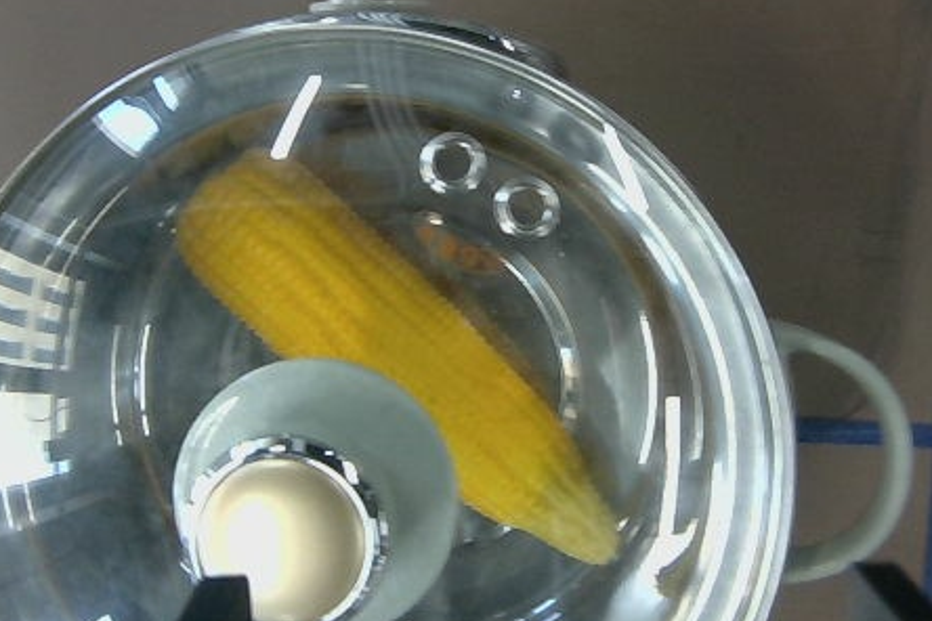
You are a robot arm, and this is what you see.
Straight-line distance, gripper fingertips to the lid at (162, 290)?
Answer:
About 0.203m
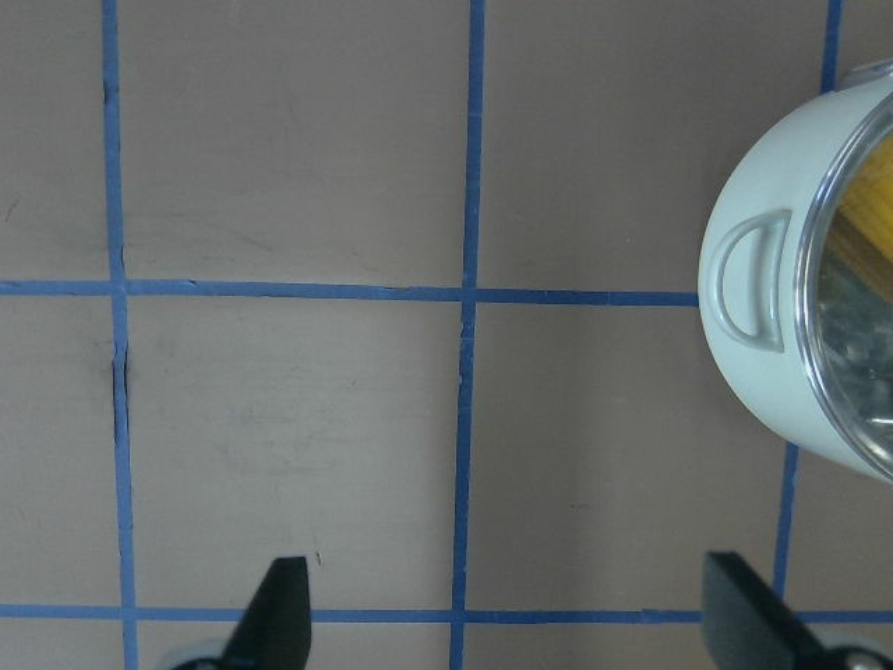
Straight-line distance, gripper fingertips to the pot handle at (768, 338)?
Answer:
About 0.245m
